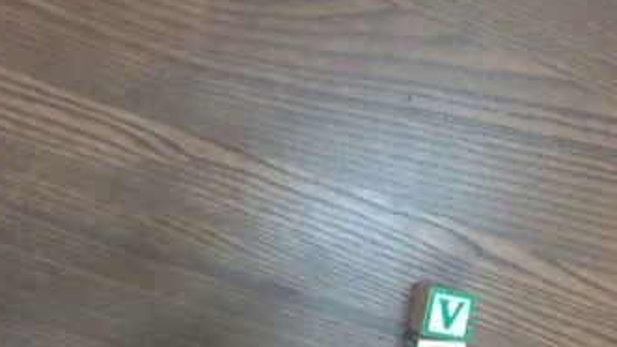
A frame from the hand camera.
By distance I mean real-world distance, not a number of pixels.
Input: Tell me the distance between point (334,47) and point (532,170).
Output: 154 millimeters
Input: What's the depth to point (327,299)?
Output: 377 millimeters
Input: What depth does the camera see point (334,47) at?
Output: 393 millimeters
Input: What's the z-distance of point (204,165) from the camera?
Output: 378 millimeters
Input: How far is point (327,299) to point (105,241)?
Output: 137 millimeters
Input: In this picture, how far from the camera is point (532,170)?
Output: 398 millimeters
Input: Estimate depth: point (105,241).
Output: 369 millimeters
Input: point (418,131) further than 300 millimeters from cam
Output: Yep
